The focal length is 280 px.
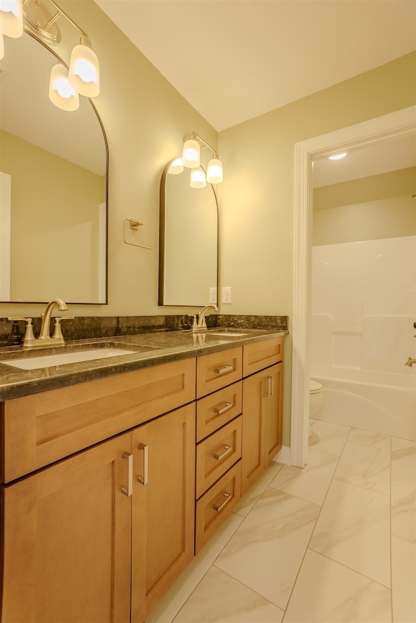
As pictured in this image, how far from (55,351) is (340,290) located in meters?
2.89

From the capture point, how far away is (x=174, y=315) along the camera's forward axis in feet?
5.73

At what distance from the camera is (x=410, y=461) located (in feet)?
6.04

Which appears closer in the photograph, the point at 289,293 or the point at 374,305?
the point at 289,293

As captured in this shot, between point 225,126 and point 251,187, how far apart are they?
1.82 ft

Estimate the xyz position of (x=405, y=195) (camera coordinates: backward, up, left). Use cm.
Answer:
(-272, 114, -193)

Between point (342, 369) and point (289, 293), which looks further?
point (342, 369)

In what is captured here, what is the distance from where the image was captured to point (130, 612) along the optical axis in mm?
740

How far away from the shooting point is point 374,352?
9.15 ft

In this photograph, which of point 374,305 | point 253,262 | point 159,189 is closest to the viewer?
point 159,189

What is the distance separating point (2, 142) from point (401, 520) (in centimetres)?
230

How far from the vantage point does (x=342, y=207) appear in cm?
303

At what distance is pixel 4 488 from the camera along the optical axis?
490 mm

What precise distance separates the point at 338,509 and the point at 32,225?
1900 millimetres

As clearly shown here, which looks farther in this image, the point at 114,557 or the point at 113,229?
the point at 113,229

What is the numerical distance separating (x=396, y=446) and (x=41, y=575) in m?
2.32

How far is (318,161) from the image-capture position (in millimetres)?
2656

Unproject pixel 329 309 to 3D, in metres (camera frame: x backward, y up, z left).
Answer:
(-3.09, 0.03, -1.35)

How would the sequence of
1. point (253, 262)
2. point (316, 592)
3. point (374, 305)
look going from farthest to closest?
point (374, 305) > point (253, 262) > point (316, 592)

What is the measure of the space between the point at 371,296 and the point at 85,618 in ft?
10.1

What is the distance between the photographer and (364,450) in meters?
1.99

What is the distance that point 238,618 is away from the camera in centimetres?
89

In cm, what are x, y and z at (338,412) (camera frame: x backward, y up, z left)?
(-246, -90, -116)
